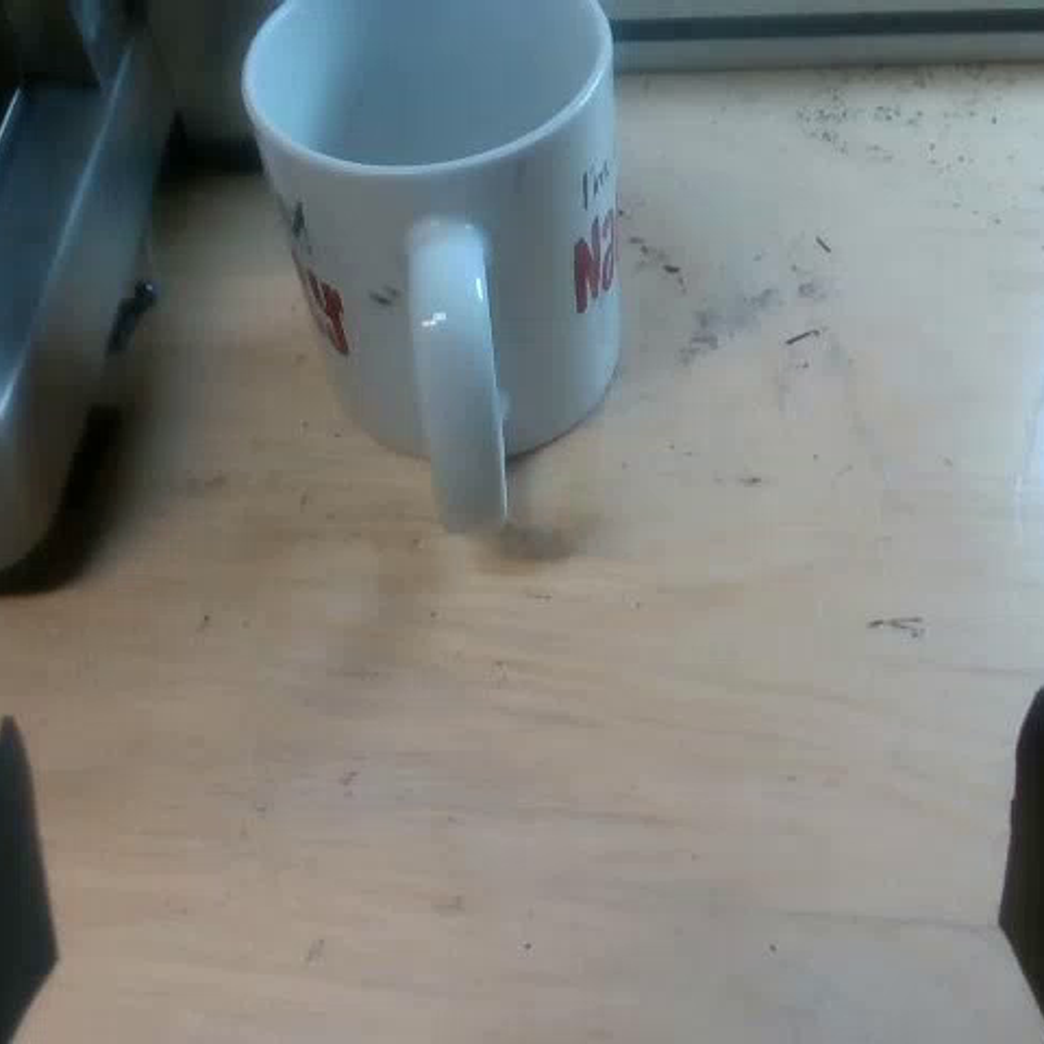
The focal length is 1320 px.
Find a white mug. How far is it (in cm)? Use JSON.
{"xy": [436, 135], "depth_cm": 34.9}
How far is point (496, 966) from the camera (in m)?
0.27
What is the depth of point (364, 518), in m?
0.34
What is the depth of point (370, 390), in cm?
33.4
